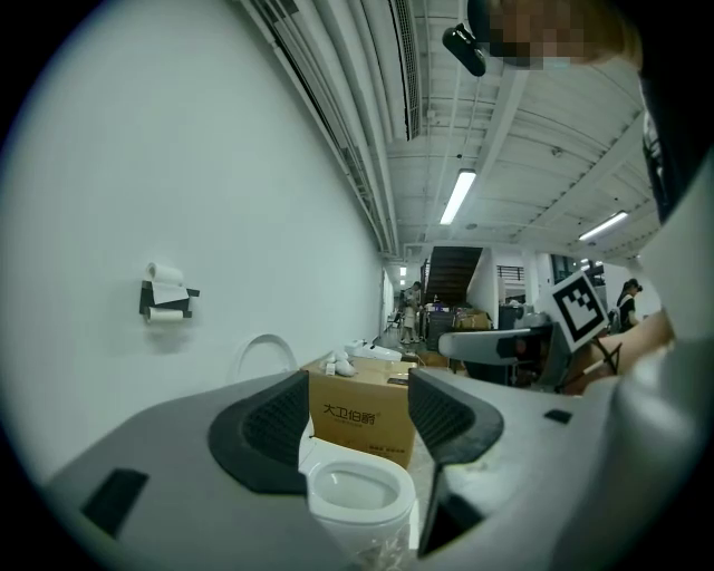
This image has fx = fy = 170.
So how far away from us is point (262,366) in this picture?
Relative to the camera, point (262,366) sits at a depth of 0.55 m.
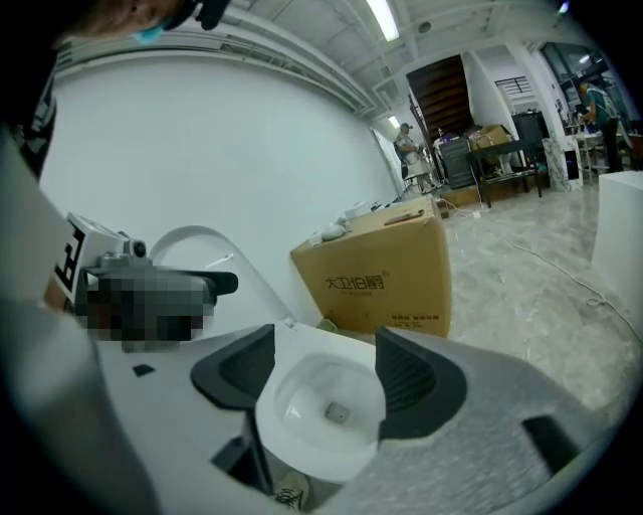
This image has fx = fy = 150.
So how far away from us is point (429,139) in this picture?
Relative to the camera, point (429,139) sits at a depth of 3.10 m.
